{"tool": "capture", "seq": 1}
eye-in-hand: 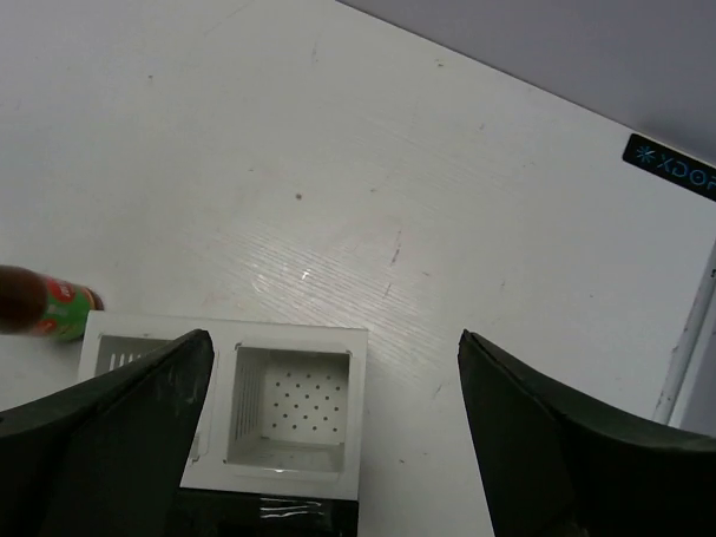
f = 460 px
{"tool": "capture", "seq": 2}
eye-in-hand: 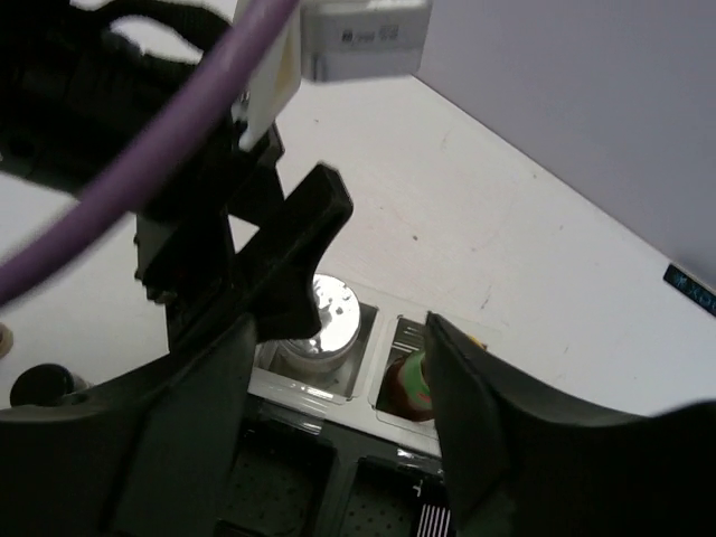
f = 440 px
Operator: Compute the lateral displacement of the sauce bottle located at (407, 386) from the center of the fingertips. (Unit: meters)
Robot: 0.039 to the right
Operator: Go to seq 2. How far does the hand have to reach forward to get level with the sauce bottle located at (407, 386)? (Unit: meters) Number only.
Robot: 0.047
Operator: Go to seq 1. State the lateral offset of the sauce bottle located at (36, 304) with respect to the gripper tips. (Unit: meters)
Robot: 0.236 to the left
